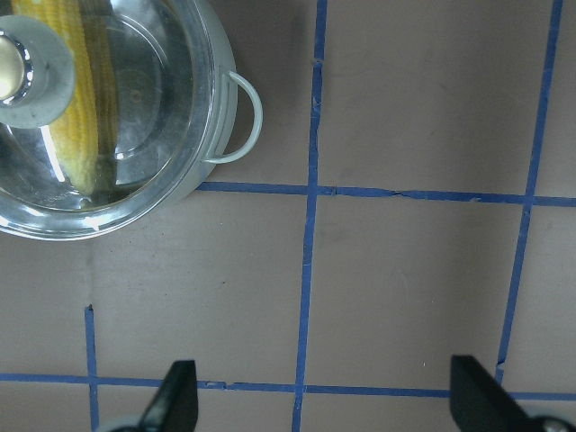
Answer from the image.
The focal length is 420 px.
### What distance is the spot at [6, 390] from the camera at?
Approximately 19.6 inches

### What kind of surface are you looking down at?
A grey-brown surface marked with a blue grid

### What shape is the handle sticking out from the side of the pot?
It is a curved loop, roughly like a letter D.

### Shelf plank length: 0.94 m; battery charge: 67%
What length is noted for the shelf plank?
The shelf plank's length is noted as 0.94 m.

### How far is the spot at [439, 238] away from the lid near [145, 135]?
Approximately 12.9 inches

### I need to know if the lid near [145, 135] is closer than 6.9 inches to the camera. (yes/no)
No

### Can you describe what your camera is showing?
I see a metal pot with a clear lid and a long yellow object visible through it, at the upper left of a greyish surface with blue grid lines, with two dark gripper tips at the bottom edge.

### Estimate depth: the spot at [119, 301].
Approximately 18.7 inches

